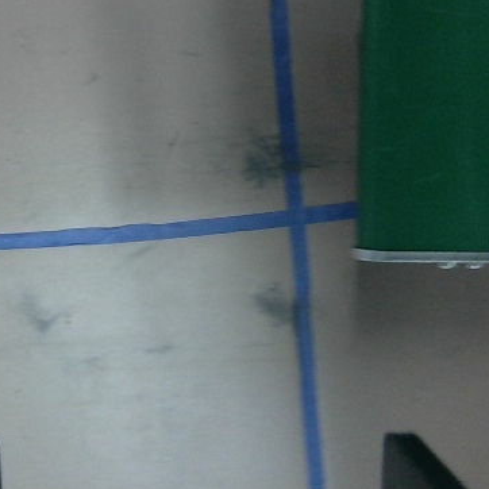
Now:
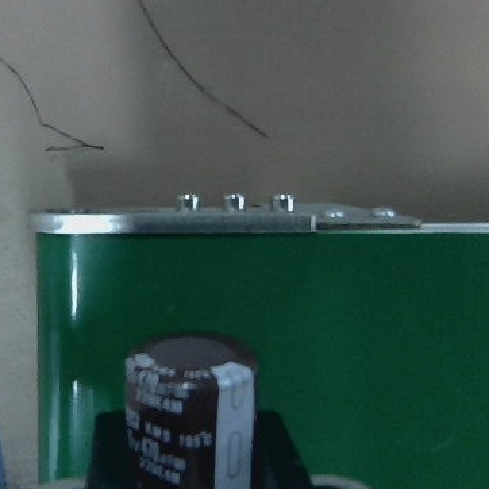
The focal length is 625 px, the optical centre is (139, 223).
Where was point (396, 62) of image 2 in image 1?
out of view
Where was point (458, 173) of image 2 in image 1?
out of view
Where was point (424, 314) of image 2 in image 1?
out of view
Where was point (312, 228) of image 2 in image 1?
out of view
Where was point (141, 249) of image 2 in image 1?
out of view
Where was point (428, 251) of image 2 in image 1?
out of view
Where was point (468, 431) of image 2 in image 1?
out of view
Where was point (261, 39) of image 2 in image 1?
out of view
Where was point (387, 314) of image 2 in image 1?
out of view
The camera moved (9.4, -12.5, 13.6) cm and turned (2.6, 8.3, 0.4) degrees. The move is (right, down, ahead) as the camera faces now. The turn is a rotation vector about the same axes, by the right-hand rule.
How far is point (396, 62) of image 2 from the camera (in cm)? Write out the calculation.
In image 1: out of view, so can't triangulate
Estimated depth ≈ 24.9 cm
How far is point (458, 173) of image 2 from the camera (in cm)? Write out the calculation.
In image 1: out of view, so can't triangulate
Estimated depth ≈ 25.5 cm
